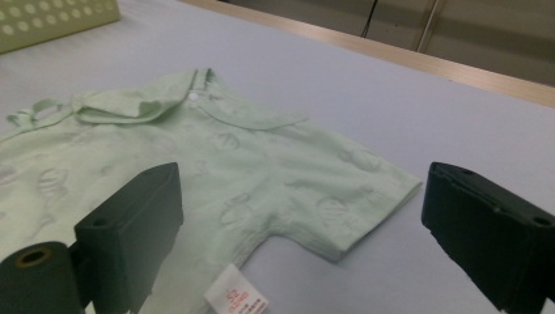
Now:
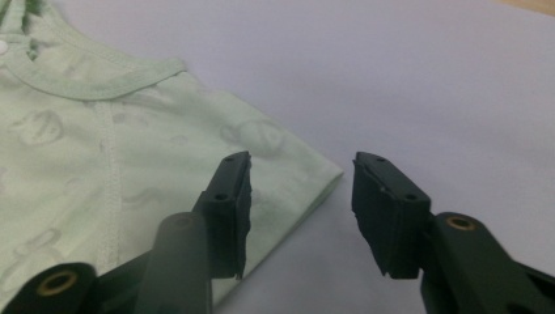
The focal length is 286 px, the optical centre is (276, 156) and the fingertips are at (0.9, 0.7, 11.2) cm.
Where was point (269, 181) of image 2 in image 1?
[375, 183]
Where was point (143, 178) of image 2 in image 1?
[295, 174]
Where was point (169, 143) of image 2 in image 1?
[307, 157]
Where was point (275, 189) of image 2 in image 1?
[381, 186]
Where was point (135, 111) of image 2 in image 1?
[281, 138]
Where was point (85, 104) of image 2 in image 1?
[249, 131]
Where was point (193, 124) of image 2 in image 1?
[319, 148]
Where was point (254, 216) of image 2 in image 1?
[371, 199]
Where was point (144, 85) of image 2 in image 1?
[287, 124]
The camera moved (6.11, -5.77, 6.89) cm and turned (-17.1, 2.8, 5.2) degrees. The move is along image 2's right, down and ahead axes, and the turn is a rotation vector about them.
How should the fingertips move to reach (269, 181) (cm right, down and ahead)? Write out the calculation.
Match in image 1: (375, 183)
Lens distortion: small
With the camera's turn undone = (375, 183) rotated by (17.1, -2.8, -5.2) degrees = (360, 88)
Disparity in y = 88 - 181 = -93 px
Pixels from centre = 88 - 156 = -68 px
Depth = (focal length * move down - pixels from centre * move ahead) / disparity = (286 * (-5.77) - (-68) * 6.89) / (-93) = (-1650.22 - (-468.52)) / (-93) = -1181.7 / (-93) = 12.7 cm
Right of the camera = (x - centre x) * depth / focal length = (269 - 276) * 12.7 / 286 = -0.3 cm
Down from the camera = (y - centre y) * depth / focal length = (181 - 156) * 12.7 / 286 = 1.1 cm
Offset = (right, down, depth) - fingertips = (-0.3, 1.1, 12.7) - (0.9, 0.7, 11.2) = (-1.2, 0.4, 1.5) cm
Would closing now pinch that exact spot? maybe
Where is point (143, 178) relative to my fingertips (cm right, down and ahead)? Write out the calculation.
Match in image 1: (295, 174)
Lens distortion: small
With the camera's turn undone = (295, 174) rotated by (17.1, -2.8, -5.2) degrees = (279, 86)
Disparity in x = 279 - 143 = 136 px
Pixels from centre = 279 - 276 = 3 px
Depth = (focal length * move right - pixels from centre * move ahead) / disparity = (286 * 6.11 - 3 * 6.89) / 136 = (1747.46 - 20.67) / 136 = 1726.79 / 136 = 12.7 cm
Right of the camera = (x - centre x) * depth / focal length = (143 - 276) * 12.7 / 286 = -5.9 cm
Down from the camera = (y - centre y) * depth / focal length = (178 - 156) * 12.7 / 286 = 1.0 cm
Offset = (right, down, depth) - fingertips = (-5.9, 1.0, 12.7) - (0.9, 0.7, 11.2) = (-6.8, 0.3, 1.5) cm
Would closing now pinch that exact spot? no
